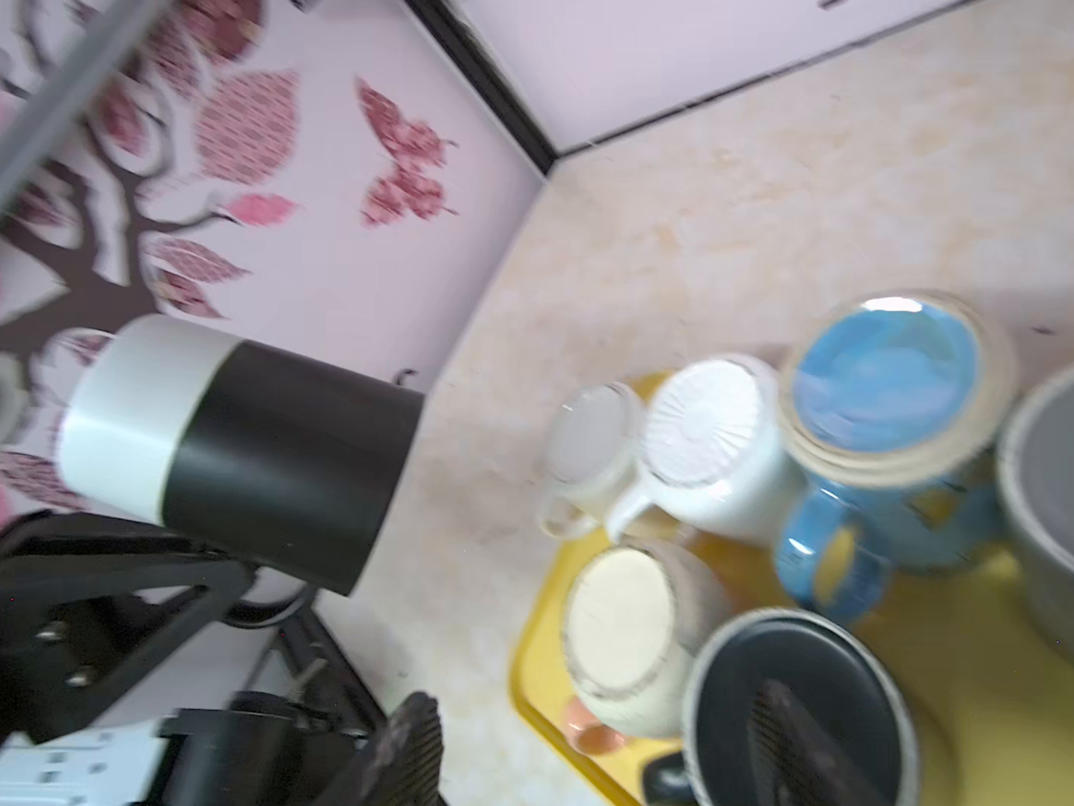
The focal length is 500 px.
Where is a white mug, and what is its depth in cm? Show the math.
Location: (720, 475)
Edges: (704, 531), (710, 359)
Span in pixels = sqrt((710 - 704)^2 + (531 - 359)^2) = 172 px
True span: about 9.0 cm
Depth = focal length * true span / span in pixels = 500 * 9.0 / 172 = 26.2 cm
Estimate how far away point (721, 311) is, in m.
0.43
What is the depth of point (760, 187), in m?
0.47
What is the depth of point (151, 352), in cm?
17.7
